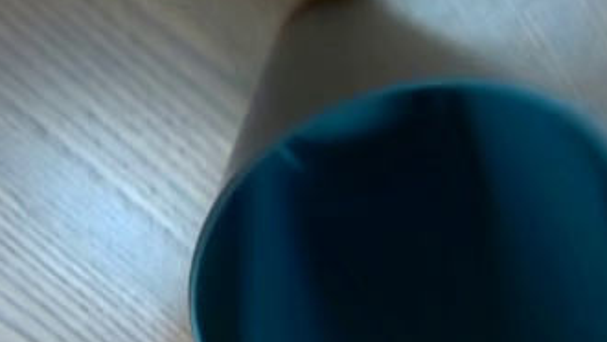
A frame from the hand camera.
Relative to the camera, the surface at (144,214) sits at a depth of 28.8 cm.
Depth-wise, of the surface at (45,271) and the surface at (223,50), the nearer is the surface at (223,50).
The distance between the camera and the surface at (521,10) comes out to 25.4 cm.
